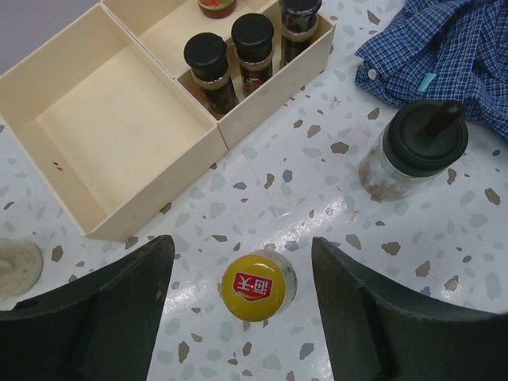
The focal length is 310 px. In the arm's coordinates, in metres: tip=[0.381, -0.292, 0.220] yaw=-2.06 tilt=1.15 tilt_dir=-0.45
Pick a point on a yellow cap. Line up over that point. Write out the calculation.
Yellow cap: at (252, 279)
Going straight down, the gripper lands at: (245, 248)
Gap right in the picture ≈ 0.003 m
Gap up in the picture ≈ -0.016 m
Picture right, in the arm's axes = (cos(yaw), sin(yaw)) = (cos(-2.06), sin(-2.06)) = (-0.470, -0.883)
Picture up, in the arm's axes = (-sin(yaw), cos(yaw)) = (0.883, -0.470)
Move = gap right × picture right + gap up × picture up = 0.003 × (-0.470, -0.883) + (-0.016) × (0.883, -0.470) = (-0.016, 0.005) m
Goal = tip + move = (0.381, -0.292) + (-0.016, 0.005) = (0.365, -0.287) m
Distance to move = √((-0.016)² + 0.005²) = 0.017 m
Lined up to begin with (within 0.02 m)? 0.017 < 0.02, so yes
